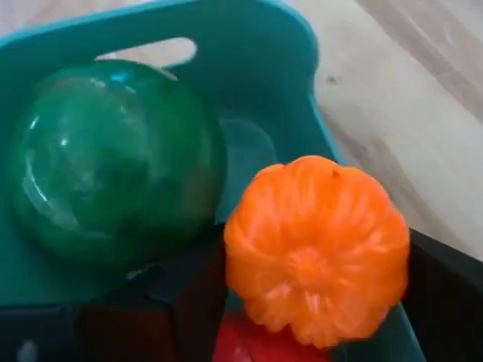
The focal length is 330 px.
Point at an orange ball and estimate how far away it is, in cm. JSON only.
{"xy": [317, 246], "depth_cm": 8.0}
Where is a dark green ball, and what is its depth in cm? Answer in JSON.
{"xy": [112, 162], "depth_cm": 8.3}
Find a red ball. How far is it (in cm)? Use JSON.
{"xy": [263, 345], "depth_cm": 9.0}
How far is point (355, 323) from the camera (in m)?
0.080
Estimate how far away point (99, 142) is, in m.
0.083
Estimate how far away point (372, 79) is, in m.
0.140
